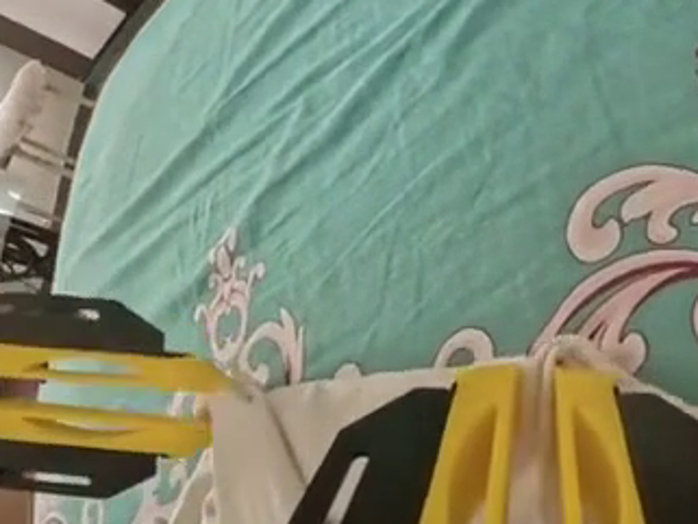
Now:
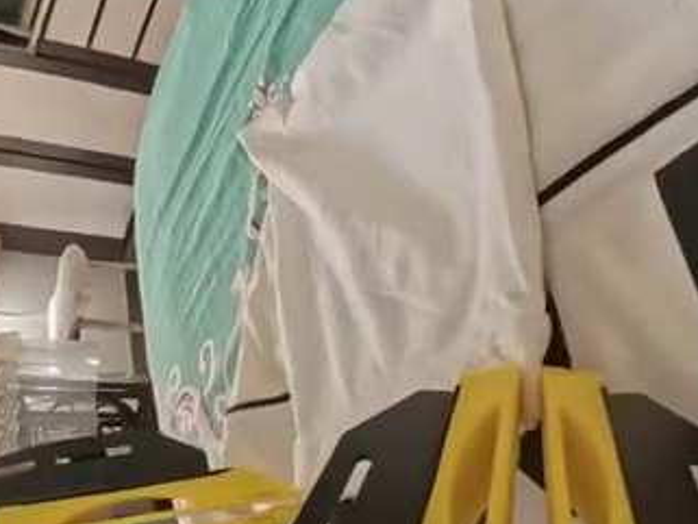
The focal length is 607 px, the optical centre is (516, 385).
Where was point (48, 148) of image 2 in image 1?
out of view
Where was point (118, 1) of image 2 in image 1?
out of view
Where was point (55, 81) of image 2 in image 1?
out of view
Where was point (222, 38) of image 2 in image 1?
[216, 80]
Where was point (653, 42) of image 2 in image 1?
out of view
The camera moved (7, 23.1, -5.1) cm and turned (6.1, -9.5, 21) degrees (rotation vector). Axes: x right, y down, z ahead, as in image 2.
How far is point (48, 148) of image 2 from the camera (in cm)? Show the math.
Same point in image 1: out of view, so can't triangulate
Estimated depth ≈ 222.7 cm
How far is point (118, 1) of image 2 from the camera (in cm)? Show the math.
Same point in image 1: out of view, so can't triangulate
Estimated depth ≈ 192.1 cm
